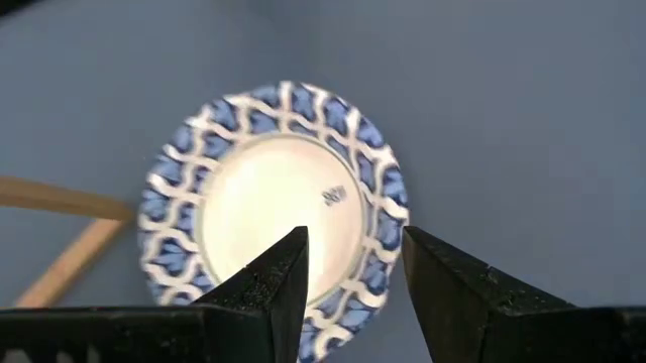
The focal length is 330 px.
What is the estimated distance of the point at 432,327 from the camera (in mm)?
83

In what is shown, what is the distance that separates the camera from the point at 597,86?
0.241 m

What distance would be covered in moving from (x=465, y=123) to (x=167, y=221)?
9.33 inches

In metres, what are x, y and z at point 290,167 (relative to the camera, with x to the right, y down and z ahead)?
(-0.027, -0.013, 0.251)

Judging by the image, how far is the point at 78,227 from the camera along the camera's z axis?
11.79 inches

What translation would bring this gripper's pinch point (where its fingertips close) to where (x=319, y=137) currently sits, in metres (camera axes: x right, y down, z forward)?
(-0.015, -0.054, 0.130)

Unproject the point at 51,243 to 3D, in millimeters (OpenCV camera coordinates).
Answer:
(-256, 55, 302)

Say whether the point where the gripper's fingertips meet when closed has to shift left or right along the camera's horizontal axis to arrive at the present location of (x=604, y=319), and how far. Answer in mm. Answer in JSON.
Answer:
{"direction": "right", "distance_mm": 22}

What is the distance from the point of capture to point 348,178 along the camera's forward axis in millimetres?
236

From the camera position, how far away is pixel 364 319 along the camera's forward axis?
18.8 centimetres

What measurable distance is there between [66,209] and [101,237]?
6.4 centimetres

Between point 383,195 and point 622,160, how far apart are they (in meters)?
0.173

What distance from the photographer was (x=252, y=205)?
0.838ft

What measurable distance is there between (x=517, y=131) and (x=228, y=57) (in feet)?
0.864

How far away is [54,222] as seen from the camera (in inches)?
12.10

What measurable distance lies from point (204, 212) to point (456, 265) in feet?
0.681

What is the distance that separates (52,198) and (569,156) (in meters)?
0.358

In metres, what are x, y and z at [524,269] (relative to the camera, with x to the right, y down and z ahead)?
(0.137, 0.059, 0.223)

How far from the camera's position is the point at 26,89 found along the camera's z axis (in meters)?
0.356

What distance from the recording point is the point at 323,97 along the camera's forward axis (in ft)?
0.727

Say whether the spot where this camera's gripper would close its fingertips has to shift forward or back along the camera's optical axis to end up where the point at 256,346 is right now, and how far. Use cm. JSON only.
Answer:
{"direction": "back", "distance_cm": 5.8}

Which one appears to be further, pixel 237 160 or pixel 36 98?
pixel 36 98

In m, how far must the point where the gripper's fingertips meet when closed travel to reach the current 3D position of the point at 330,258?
0.121

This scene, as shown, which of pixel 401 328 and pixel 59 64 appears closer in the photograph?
pixel 401 328
